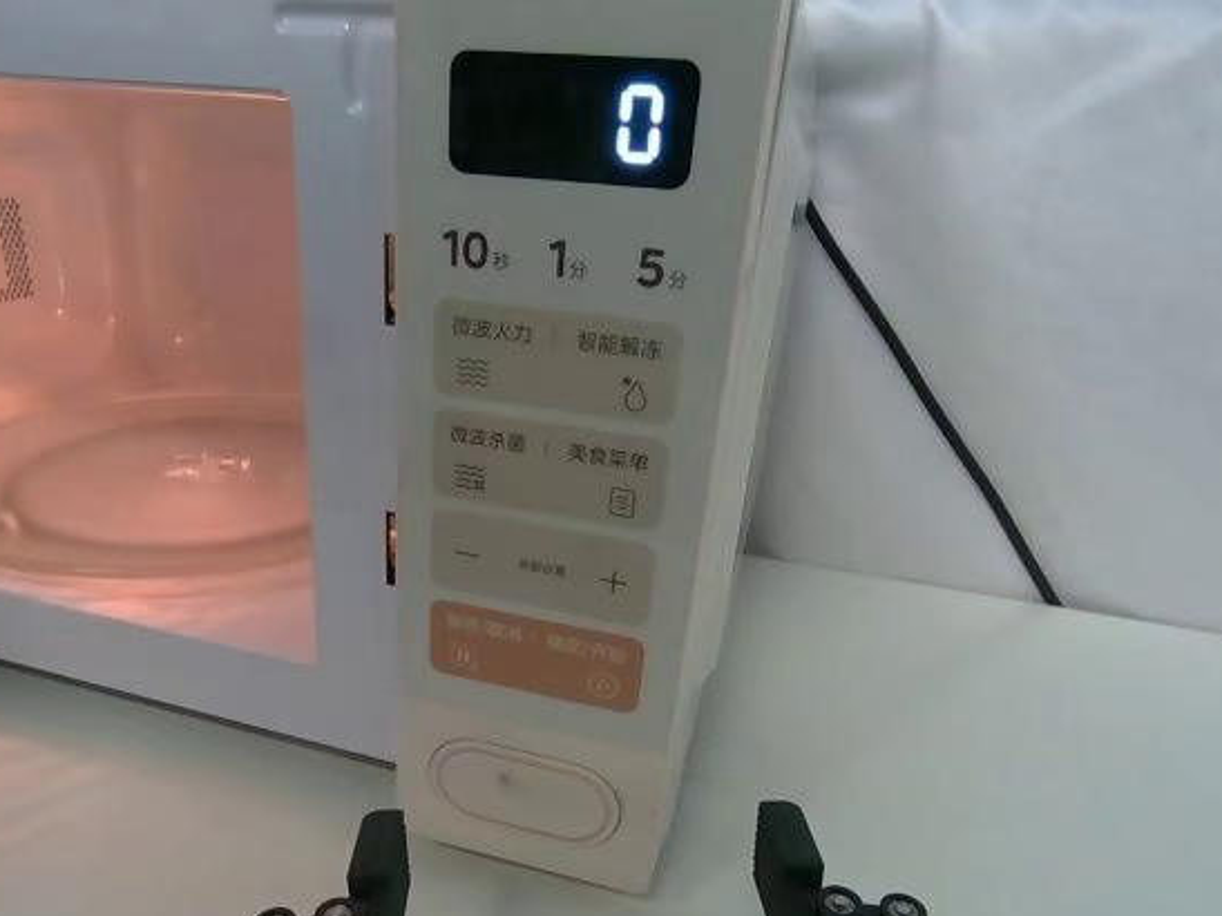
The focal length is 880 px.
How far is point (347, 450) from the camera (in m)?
0.227
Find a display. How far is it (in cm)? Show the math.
Pixel: (575, 117)
Edges: (450, 114), (693, 125)
Size in the image = √((693 - 450)² + (125 - 114)²) = 243 px
Real size ≈ 5.1 cm
Depth = focal length × real size / size in the image = 880 × 5.1 / 243 = 18.5 cm
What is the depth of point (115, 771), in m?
0.309
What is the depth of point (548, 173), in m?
0.184
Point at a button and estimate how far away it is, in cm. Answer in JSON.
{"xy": [521, 792], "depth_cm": 25.2}
